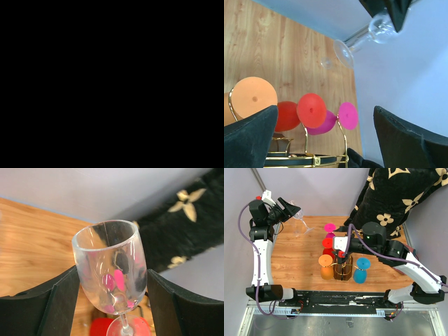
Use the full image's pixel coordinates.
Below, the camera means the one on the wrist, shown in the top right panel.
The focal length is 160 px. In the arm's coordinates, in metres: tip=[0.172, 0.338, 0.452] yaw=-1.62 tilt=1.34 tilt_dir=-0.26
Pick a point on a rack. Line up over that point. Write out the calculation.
Rack: pixel (304, 160)
Going straight down, the gripper lands at: (226, 139)
Gap right in the image ≈ 0.079 m
Gap up in the image ≈ -0.048 m
Image right, in the arm's axes = (cos(yaw), sin(yaw)) = (cos(-1.62), sin(-1.62)) = (-0.049, -0.999)
Image up, in the arm's axes = (-sin(yaw), cos(yaw)) = (0.999, -0.049)
Move = gap right × image right + gap up × image up = 0.079 × (-0.049, -0.999) + (-0.048) × (0.999, -0.049) = (-0.052, -0.077) m
New position = tip + move = (0.172, 0.338) + (-0.052, -0.077) = (0.120, 0.261) m
Distance to move = √((-0.052)² + (-0.077)²) = 0.093 m
Lined up before moving (within 0.02 m)? 0.093 ≥ 0.02, so no
